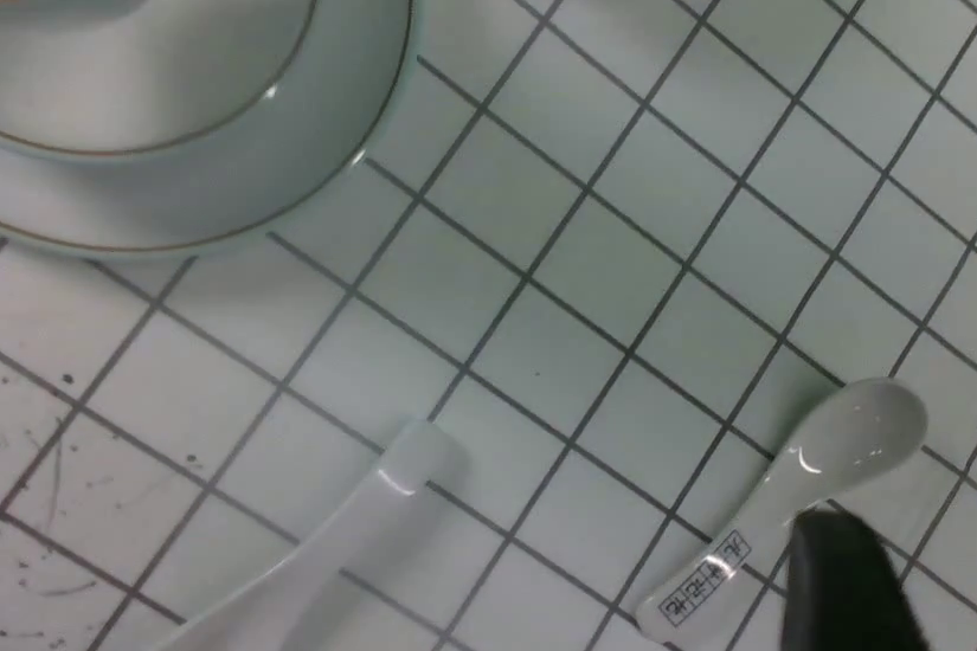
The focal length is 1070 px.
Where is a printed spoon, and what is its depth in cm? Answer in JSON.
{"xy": [794, 494], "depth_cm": 40.6}
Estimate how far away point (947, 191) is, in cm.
44.0
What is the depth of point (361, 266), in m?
0.370
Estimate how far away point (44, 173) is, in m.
0.331
